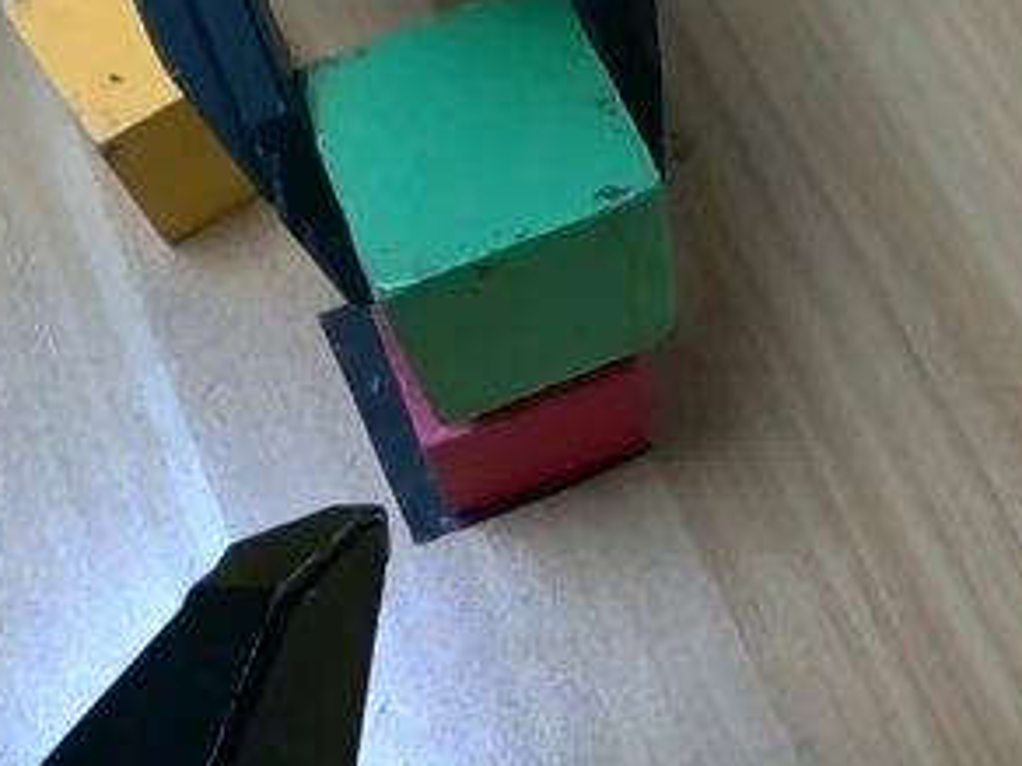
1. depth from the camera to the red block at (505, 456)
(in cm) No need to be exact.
24 cm
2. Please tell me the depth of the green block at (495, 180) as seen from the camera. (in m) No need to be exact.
0.18 m
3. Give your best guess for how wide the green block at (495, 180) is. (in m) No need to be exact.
0.04 m
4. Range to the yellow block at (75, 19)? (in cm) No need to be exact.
26 cm
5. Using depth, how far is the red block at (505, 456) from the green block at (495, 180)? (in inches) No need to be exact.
3 in
